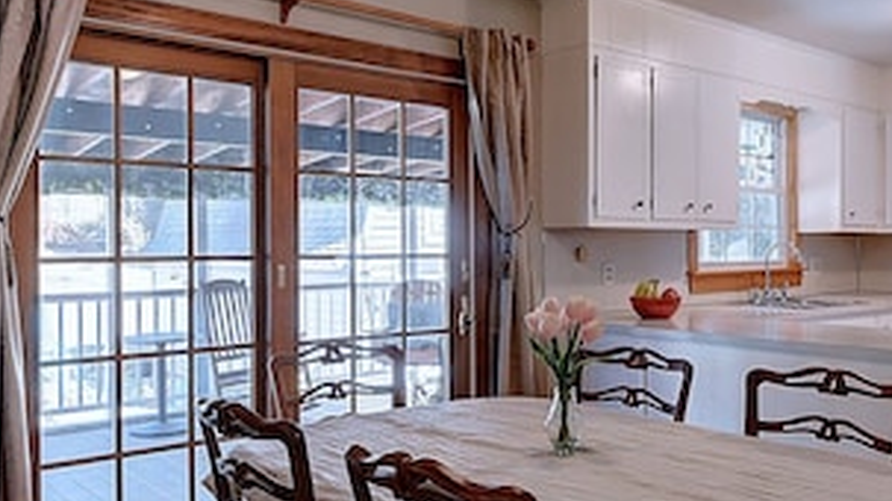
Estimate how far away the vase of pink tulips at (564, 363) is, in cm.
218.8
